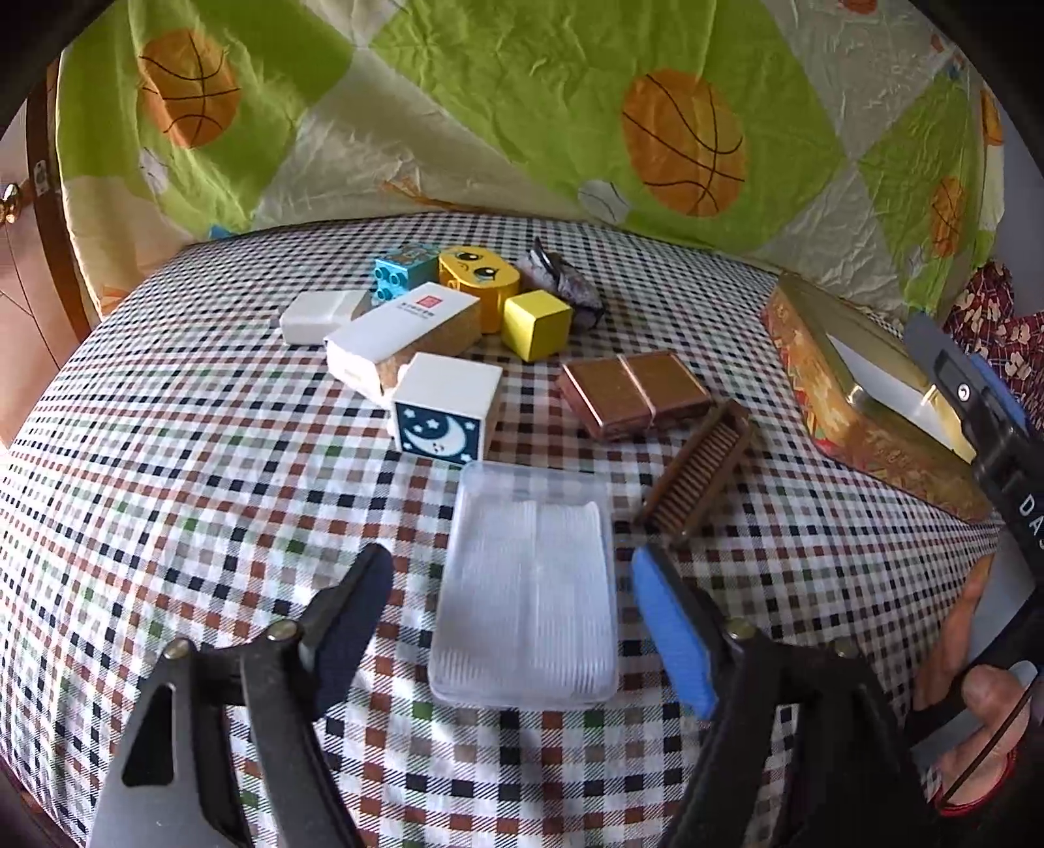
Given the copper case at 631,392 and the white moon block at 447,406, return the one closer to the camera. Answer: white moon block
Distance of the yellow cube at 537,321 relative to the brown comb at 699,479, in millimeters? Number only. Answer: 111
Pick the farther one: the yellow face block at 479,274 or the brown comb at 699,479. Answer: yellow face block
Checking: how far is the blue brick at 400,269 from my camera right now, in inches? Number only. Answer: 8.8
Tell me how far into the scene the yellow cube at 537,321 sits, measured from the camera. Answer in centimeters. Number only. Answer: 19.9
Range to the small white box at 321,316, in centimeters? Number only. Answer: 19.9
